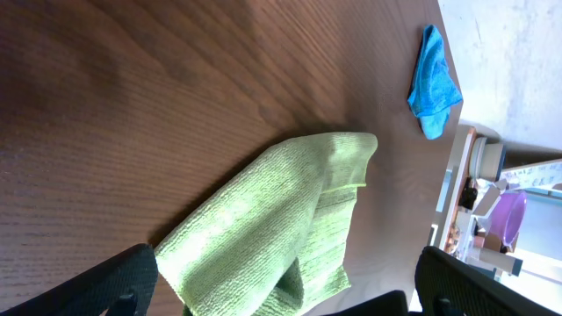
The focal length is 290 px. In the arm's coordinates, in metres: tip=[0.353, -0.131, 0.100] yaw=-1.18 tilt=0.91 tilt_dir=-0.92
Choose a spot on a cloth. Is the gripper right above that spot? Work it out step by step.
Cloth: pixel (250, 255)
Where the gripper would land: (130, 184)
Gap right in the picture ≈ 0.056 m
Gap up in the picture ≈ -0.058 m
Picture right, in the arm's axes = (cos(yaw), sin(yaw)) = (cos(-1.18), sin(-1.18)) = (0.381, -0.925)
Picture up, in the arm's axes = (-sin(yaw), cos(yaw)) = (0.925, 0.381)
Move = gap right * picture right + gap up * picture up = 0.056 * (0.381, -0.925) + (-0.058) * (0.925, 0.381) = (-0.032, -0.074) m
Goal = tip + move = (0.353, -0.131) + (-0.032, -0.074) = (0.321, -0.205) m
Length of the move = sqrt((-0.032)^2 + (-0.074)^2) = 0.081 m
Lined up (within 0.02 m)? 0.081 >= 0.02, so no
